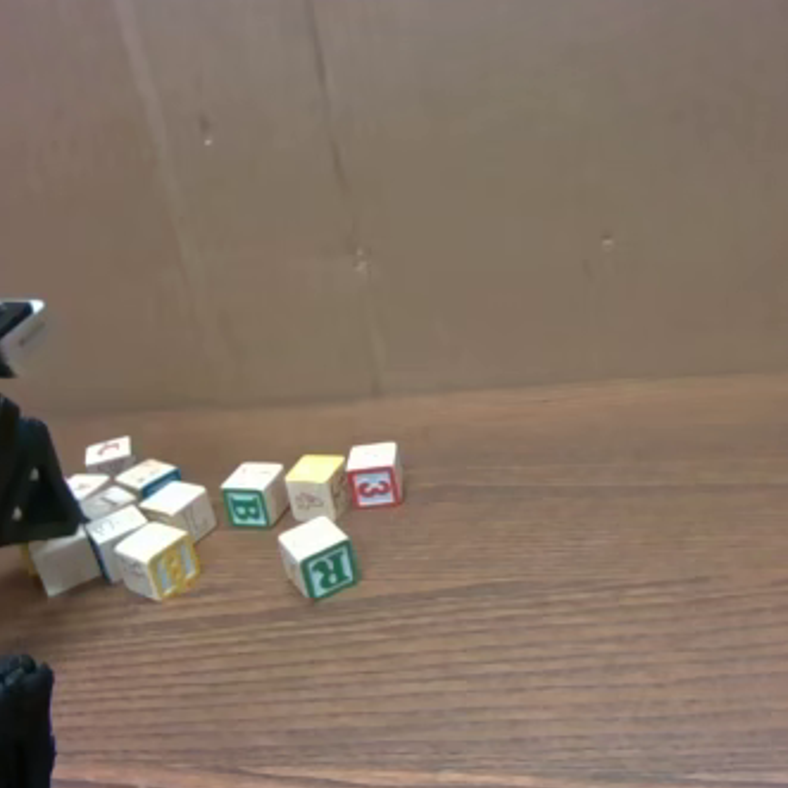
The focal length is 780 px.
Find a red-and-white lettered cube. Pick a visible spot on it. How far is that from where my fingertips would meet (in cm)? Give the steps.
Where the fingertips would meet: pixel (458, 697), depth ≈ 9.5 cm
Red-and-white lettered cube: pixel (374, 465), depth ≈ 48.3 cm
Ahead = object depth - fingertip depth = 48.3 - 9.5 = 38.8 cm
Right of the fingertips ≈ -5.3 cm
Down from the fingertips ≈ -0.2 cm
Total distance = √(ahead² + right² + down²) = √(38.8² + (-5.3)² + (-0.2)²) = 39.2 cm
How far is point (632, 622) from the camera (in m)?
0.369
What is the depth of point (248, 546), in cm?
47.1
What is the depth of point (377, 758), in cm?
31.6
